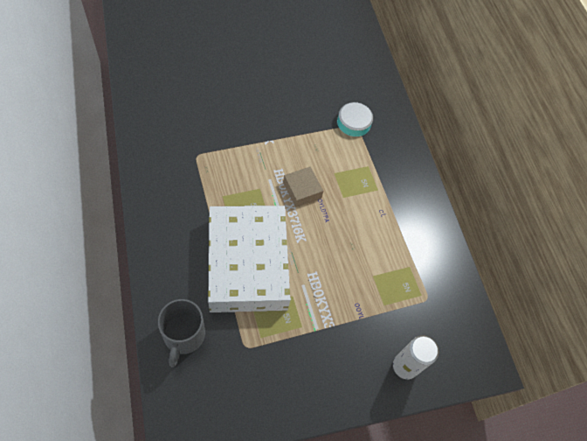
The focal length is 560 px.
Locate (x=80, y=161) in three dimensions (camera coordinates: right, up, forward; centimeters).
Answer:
(-55.8, 15.5, 145.6)

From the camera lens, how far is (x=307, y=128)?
4.520ft

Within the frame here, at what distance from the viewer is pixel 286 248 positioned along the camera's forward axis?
114.9 cm

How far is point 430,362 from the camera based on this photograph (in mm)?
997

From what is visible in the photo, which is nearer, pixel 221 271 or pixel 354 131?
pixel 221 271

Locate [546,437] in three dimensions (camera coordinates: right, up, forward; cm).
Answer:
(77.5, -66.5, 170.5)

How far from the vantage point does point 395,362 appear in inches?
43.39

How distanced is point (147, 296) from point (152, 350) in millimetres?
114

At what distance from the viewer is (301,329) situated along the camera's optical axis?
3.738 ft

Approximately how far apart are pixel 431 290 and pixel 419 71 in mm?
812

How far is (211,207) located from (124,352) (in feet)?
2.42

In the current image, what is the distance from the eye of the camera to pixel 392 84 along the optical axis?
1469 mm

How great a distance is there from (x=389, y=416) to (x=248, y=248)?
16.92 inches

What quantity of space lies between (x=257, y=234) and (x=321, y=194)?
0.658ft

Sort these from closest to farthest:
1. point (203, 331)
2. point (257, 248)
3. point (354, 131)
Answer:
point (203, 331)
point (257, 248)
point (354, 131)

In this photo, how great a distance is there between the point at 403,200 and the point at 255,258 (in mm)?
398

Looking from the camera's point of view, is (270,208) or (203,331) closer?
(203,331)

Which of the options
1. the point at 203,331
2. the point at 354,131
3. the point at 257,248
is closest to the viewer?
the point at 203,331

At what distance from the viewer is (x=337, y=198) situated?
4.238 ft

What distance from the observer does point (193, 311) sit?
1101 mm

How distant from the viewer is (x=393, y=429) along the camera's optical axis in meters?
1.68

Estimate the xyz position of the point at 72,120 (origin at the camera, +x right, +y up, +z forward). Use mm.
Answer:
(-571, 259, 1438)

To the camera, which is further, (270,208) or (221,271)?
(270,208)
